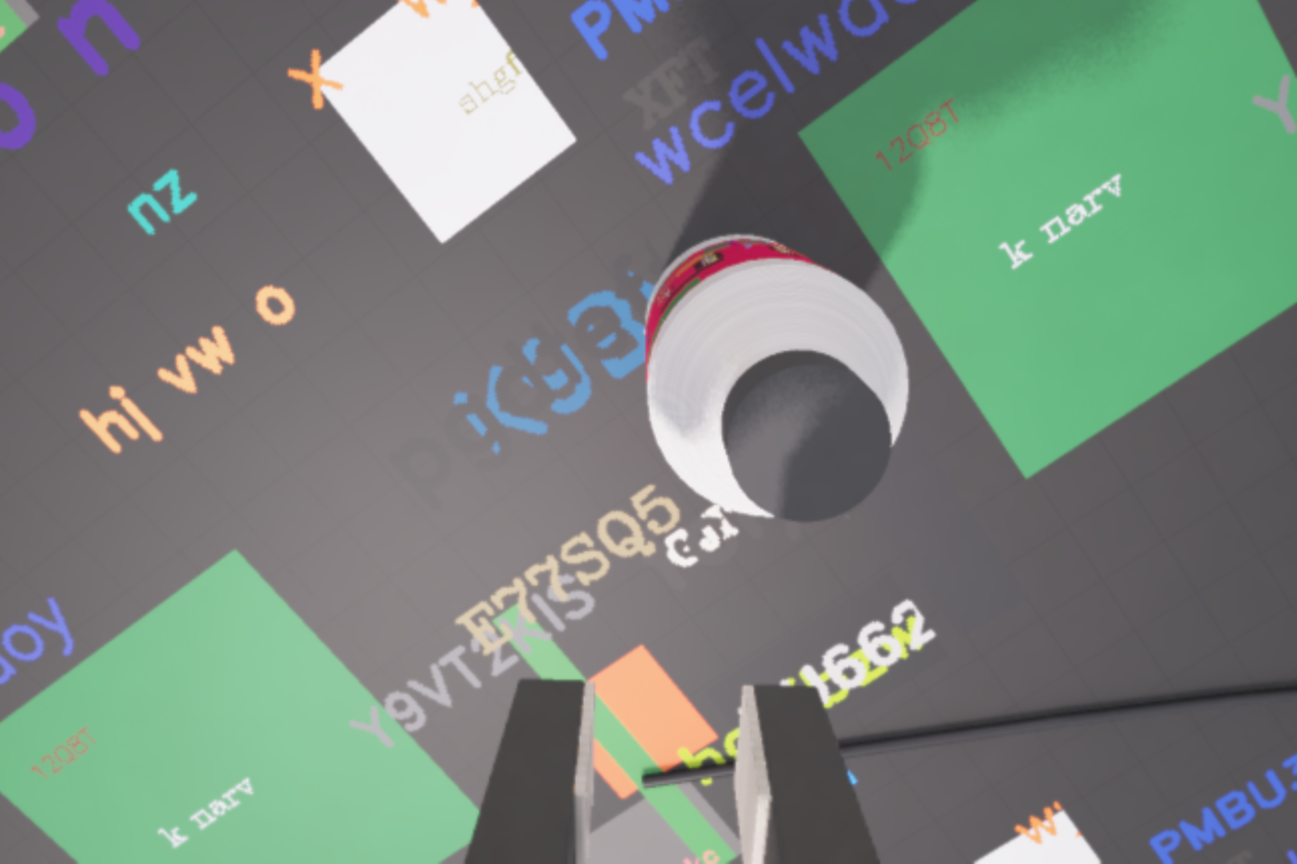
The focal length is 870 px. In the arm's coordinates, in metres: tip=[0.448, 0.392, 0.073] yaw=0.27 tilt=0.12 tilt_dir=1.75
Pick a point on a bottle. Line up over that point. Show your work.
Bottle: at (772, 379)
Where the gripper would land: (650, 433)
Gap right in the image ≈ 0.018 m
Gap up in the image ≈ 0.047 m
Image right, in the arm's axes = (cos(yaw), sin(yaw)) = (cos(0.27), sin(0.27)) = (0.964, 0.267)
Image up, in the arm's axes = (-sin(yaw), cos(yaw)) = (-0.267, 0.964)
Move = gap right × image right + gap up × image up = 0.018 × (0.964, 0.267) + 0.047 × (-0.267, 0.964) = (0.005, 0.050) m
Target = tip + move = (0.448, 0.392) + (0.005, 0.050) = (0.453, 0.442) m
Distance to move = √(0.005² + 0.050²) = 0.050 m
Lined up before the move (within 0.02 m)? 0.050 ≥ 0.02, so no
